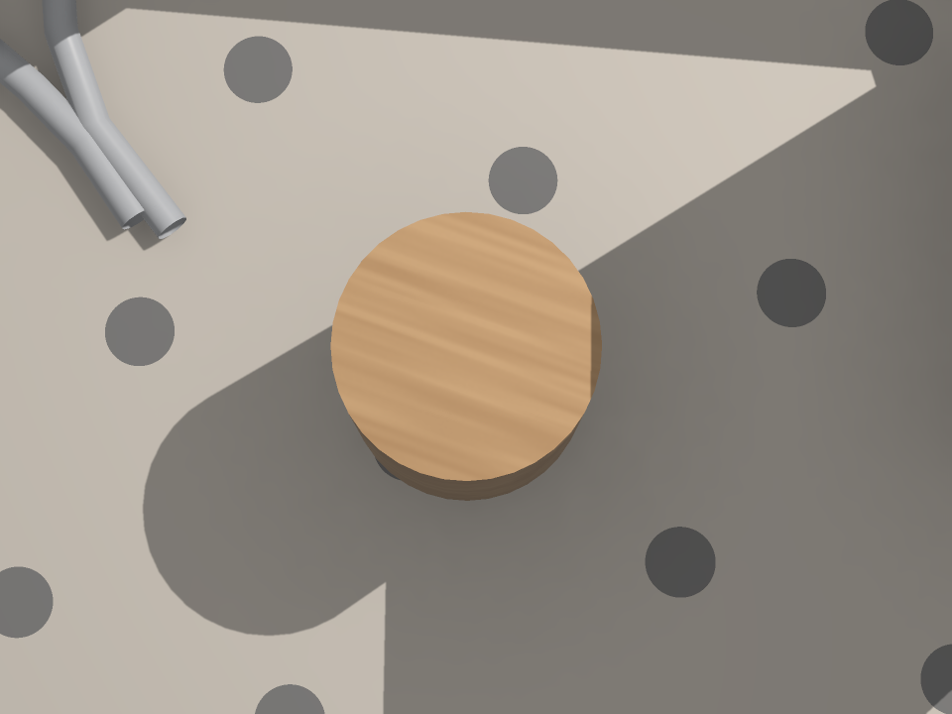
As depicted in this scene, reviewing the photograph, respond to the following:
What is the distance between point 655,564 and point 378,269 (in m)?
0.088

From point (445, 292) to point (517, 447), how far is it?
0.029 m

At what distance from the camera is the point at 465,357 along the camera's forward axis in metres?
0.362

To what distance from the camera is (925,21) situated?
42.5 cm

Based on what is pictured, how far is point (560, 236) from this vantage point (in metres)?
0.419

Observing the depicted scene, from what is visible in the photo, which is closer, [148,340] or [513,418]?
[513,418]

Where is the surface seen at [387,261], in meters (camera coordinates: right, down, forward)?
(-0.015, -0.016, 0.364)

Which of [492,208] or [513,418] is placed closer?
[513,418]

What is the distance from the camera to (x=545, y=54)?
424 millimetres

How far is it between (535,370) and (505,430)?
1.1 centimetres

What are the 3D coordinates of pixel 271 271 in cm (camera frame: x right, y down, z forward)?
(-4.0, -1.7, 41.8)

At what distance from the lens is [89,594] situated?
0.410 meters

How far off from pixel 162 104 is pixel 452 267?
89 mm

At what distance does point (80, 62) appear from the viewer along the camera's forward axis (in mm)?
417

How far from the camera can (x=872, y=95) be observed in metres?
0.423

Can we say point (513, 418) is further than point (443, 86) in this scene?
No

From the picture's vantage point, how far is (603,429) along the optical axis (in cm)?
41.4

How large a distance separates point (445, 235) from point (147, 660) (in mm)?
106

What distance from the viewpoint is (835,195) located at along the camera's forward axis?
16.54 inches

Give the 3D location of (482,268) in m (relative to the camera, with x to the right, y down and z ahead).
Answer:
(0.001, -0.015, 0.364)
